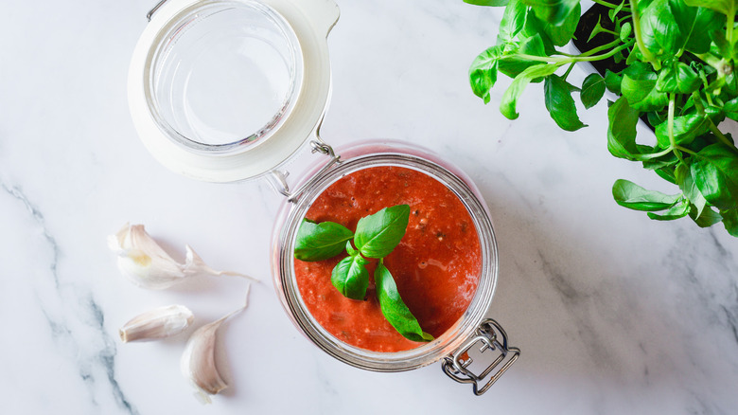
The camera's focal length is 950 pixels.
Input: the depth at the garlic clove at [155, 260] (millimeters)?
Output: 421 mm
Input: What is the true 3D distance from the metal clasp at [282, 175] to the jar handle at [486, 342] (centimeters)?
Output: 10.6 cm
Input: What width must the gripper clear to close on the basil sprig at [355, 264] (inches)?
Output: 1.5 in
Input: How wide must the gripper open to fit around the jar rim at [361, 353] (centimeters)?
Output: 9.0 cm
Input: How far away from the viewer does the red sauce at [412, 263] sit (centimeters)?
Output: 37.1 cm
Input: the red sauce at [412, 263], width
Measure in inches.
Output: 2.9 in
